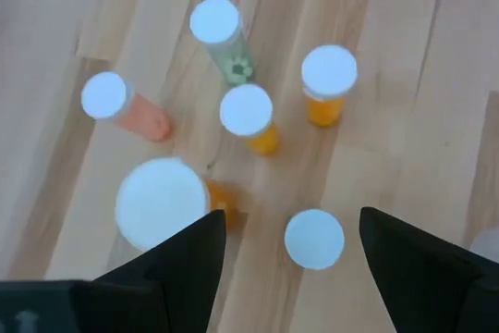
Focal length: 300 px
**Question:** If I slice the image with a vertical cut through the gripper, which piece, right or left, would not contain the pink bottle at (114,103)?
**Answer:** right

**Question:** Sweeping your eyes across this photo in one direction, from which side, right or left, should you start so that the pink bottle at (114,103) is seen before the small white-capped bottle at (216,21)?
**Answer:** left

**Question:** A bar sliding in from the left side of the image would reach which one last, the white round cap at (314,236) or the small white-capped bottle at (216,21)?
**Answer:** the white round cap

